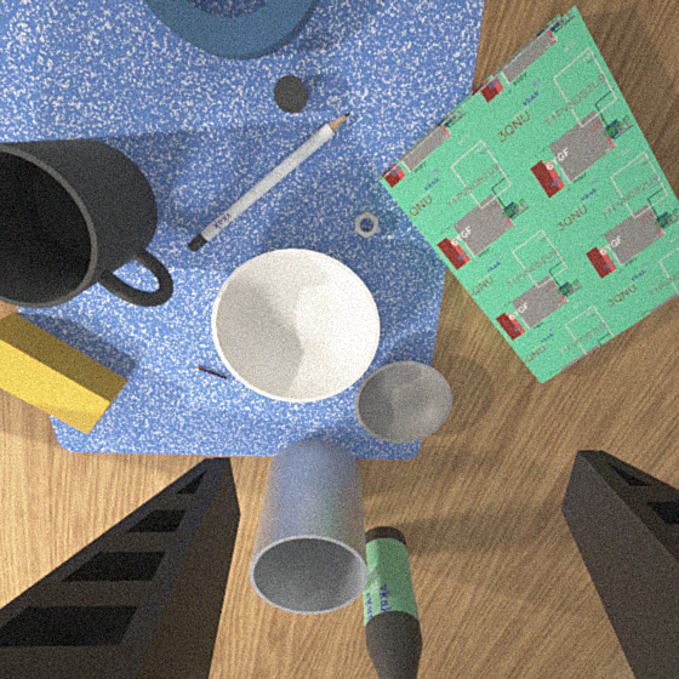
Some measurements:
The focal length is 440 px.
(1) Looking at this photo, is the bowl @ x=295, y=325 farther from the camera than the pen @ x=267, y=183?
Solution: yes
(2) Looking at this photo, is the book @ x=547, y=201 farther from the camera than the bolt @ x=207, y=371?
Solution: no
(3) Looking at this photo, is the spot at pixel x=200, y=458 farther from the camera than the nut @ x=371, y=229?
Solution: yes
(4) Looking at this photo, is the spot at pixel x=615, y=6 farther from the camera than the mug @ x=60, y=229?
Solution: no
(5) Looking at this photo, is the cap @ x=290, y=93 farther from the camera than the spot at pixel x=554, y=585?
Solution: no
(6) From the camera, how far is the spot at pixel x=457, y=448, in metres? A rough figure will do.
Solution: ~0.41 metres
